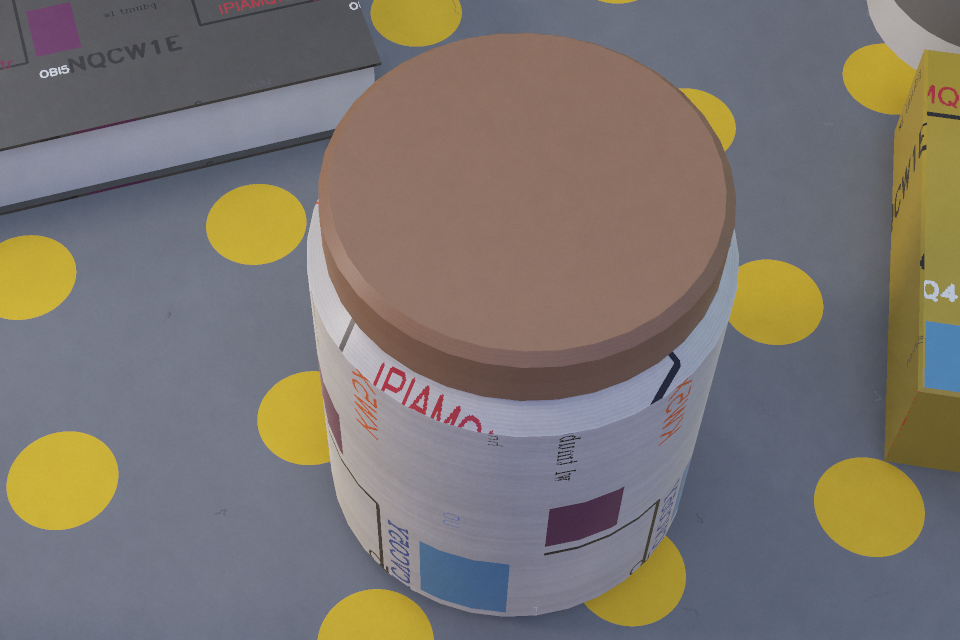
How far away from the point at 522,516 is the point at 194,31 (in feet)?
0.566

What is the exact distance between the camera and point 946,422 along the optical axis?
366mm

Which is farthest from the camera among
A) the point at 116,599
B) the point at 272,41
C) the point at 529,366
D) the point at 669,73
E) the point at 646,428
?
the point at 669,73

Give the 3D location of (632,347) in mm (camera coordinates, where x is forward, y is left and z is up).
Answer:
(277, -26, -5)

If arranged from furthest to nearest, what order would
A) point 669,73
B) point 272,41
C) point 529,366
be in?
point 669,73
point 272,41
point 529,366

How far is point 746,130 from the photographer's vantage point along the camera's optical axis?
43.8 cm

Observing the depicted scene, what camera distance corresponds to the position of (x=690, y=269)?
0.284 meters

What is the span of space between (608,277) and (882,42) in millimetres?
207

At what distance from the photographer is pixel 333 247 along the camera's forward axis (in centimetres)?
28.6

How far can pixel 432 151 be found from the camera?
0.972ft

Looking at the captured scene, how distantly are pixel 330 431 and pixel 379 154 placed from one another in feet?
0.234

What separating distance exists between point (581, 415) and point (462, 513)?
41mm

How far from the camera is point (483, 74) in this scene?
1.005 ft

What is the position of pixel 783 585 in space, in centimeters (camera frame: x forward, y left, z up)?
(36.7, -6.8, -5.9)

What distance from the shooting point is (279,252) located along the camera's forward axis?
0.414 m

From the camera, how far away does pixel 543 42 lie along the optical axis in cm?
31.1

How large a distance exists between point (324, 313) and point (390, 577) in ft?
0.292

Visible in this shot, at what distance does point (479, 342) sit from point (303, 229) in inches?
5.98

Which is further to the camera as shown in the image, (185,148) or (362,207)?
(185,148)

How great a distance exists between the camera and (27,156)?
1.332 feet

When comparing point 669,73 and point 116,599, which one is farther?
point 669,73

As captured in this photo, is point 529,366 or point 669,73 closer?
point 529,366

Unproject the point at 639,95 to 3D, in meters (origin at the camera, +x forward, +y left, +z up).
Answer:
(0.304, -0.029, 0.041)
